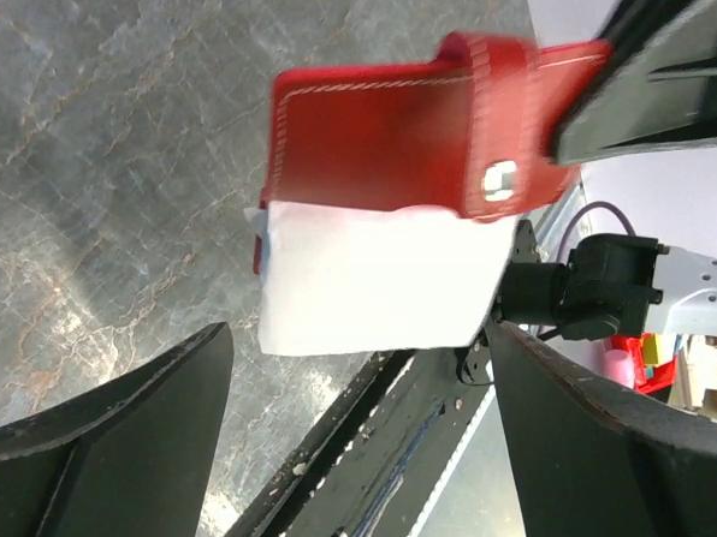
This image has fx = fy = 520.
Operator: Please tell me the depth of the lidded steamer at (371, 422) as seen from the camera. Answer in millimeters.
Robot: Not visible.
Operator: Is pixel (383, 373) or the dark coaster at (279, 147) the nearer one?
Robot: Not found.
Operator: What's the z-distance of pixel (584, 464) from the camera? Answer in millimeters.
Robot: 86
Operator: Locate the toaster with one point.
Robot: Not visible.
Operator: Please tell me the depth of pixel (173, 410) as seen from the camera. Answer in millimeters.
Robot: 104
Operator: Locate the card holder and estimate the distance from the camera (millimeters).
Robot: (380, 137), 134 mm
